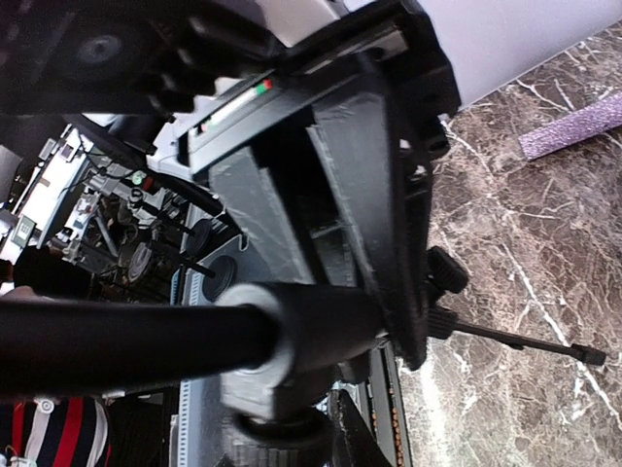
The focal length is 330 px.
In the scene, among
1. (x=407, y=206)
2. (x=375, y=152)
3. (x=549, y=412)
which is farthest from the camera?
(x=549, y=412)

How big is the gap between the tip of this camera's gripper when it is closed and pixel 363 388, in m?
0.35

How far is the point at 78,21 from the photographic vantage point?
32 millimetres

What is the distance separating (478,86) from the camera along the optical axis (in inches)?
19.99

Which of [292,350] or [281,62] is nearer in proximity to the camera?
[292,350]

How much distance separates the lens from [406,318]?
84 mm

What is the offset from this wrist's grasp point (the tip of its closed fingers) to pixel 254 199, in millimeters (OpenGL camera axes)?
(-14, 62, -1)

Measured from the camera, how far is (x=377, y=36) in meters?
0.08

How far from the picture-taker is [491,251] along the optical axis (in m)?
0.37

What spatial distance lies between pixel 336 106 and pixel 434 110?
4.8 centimetres

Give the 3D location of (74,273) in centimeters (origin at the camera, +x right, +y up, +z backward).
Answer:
(-178.0, -30.9, -217.5)

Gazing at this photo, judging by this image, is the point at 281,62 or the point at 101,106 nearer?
the point at 101,106

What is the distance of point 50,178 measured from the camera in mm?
2820

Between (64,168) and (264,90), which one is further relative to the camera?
(64,168)

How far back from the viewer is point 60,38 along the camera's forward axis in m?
0.03

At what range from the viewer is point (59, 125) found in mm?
592

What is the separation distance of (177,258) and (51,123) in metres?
0.44

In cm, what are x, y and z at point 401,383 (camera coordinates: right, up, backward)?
(12.3, -18.4, -37.1)

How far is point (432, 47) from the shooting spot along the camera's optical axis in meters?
0.08

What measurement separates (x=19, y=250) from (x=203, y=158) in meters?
3.48

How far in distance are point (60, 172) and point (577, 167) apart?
4.02 meters

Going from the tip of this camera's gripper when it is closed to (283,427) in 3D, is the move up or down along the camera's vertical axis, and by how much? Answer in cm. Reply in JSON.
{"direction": "up", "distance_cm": 1.7}

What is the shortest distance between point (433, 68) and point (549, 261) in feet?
1.14

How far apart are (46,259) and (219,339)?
9.076ft

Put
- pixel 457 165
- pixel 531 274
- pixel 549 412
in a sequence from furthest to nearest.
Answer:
pixel 457 165
pixel 531 274
pixel 549 412

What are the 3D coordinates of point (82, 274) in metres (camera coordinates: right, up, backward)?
(-1.741, -0.321, -2.232)

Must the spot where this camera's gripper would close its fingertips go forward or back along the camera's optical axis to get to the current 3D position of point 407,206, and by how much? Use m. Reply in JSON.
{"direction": "forward", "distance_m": 0.019}
